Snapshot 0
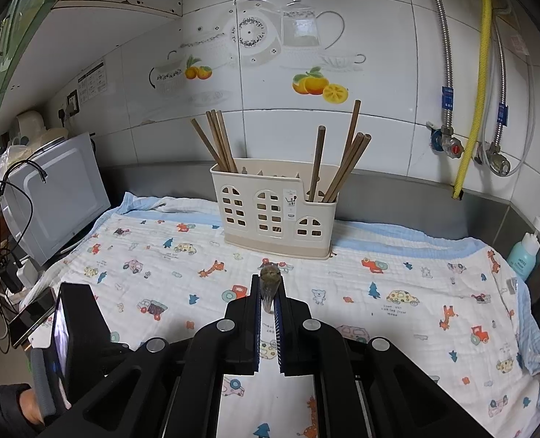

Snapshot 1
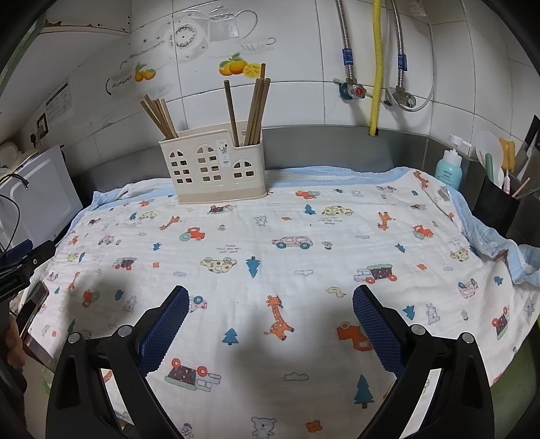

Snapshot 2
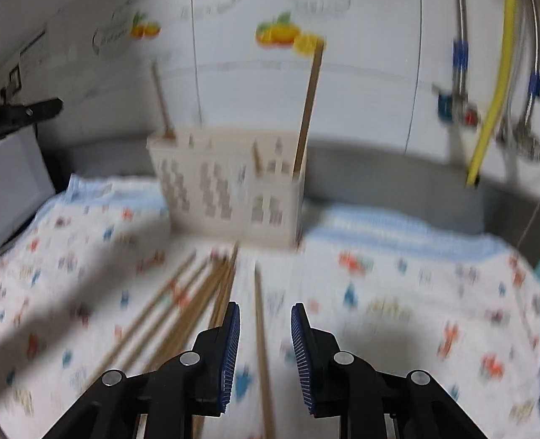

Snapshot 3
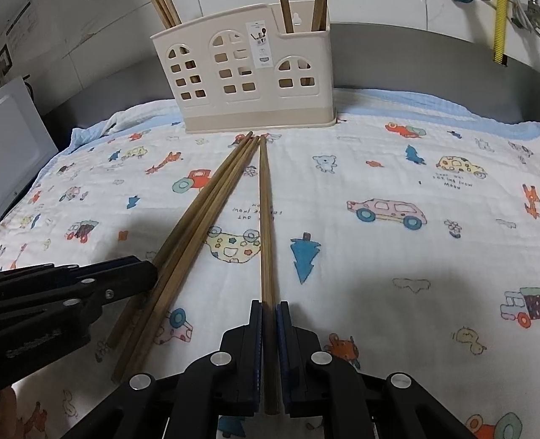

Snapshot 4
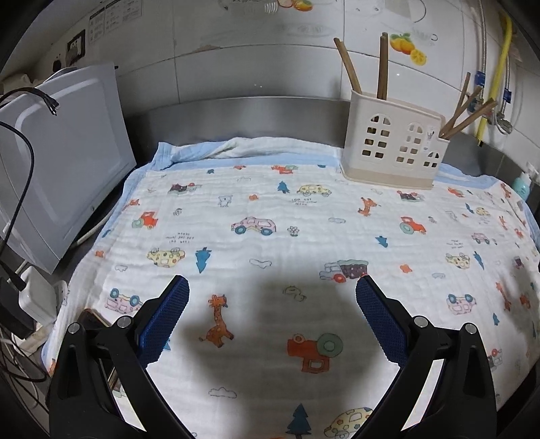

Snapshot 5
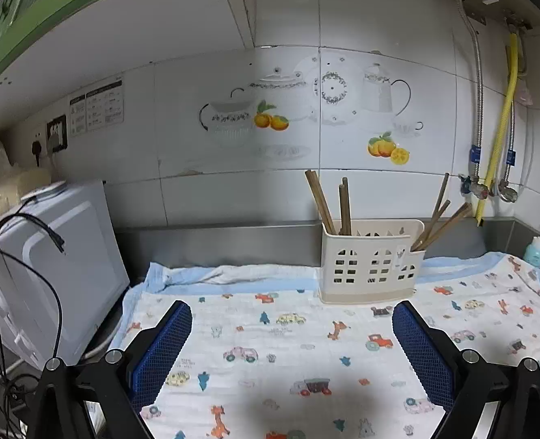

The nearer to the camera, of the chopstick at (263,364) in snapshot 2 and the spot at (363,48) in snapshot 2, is the chopstick at (263,364) in snapshot 2.
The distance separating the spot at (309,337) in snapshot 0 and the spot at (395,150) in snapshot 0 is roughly 408 mm.
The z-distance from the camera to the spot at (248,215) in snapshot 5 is 520 mm.
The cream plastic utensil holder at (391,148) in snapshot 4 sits 275 mm from the camera.
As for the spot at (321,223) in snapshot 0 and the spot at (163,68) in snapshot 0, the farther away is the spot at (163,68) in snapshot 0.
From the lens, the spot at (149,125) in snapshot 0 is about 467 mm away.
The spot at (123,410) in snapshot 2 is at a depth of 49 mm.
